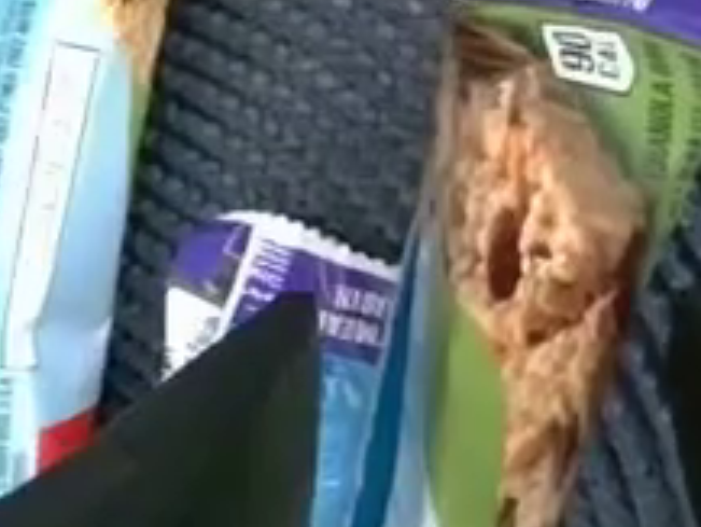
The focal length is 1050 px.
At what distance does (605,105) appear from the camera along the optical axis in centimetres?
10.5

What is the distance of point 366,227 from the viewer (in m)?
0.144

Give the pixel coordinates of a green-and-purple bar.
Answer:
[547, 279]

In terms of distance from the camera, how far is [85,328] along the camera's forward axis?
15.4 cm

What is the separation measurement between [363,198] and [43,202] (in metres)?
0.044

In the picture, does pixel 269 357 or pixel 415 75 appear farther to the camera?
pixel 415 75

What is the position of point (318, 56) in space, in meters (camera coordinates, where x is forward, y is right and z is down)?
(0.143, -0.004, -0.029)

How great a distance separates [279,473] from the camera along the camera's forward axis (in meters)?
0.087

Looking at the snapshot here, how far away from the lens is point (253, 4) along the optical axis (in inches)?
5.72

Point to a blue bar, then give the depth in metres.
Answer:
(40, 182), 0.143 metres

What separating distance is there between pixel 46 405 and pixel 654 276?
8.8 centimetres

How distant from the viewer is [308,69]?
144 millimetres

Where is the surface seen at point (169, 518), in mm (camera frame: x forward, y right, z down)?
(63, -10, 15)

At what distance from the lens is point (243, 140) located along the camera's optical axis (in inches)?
5.93

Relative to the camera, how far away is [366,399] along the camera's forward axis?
132 mm

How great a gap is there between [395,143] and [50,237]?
0.162ft
